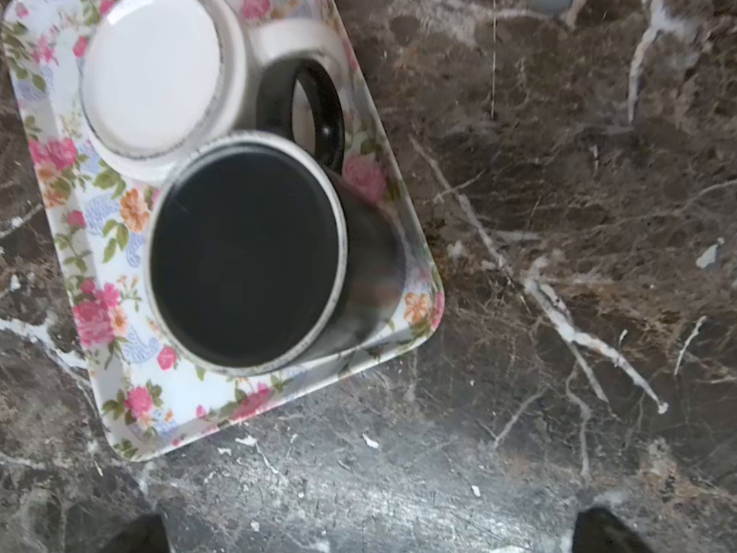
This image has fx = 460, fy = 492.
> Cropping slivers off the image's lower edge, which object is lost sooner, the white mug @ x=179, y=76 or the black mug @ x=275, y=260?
the black mug
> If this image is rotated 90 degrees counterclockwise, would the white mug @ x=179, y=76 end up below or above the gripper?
below
